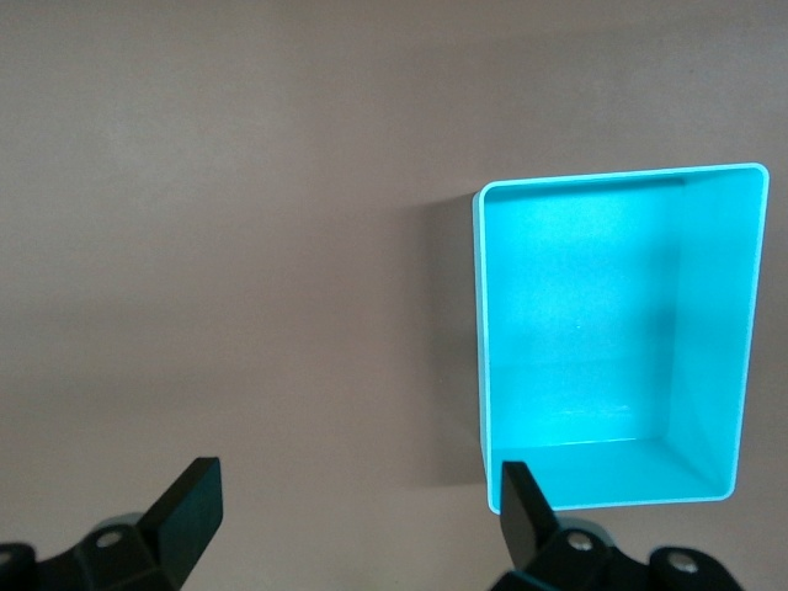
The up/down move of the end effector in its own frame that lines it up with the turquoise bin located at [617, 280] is 4 cm up.
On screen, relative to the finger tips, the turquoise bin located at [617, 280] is higher.
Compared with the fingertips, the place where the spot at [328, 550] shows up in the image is lower.
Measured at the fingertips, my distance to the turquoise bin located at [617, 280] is 44 cm.
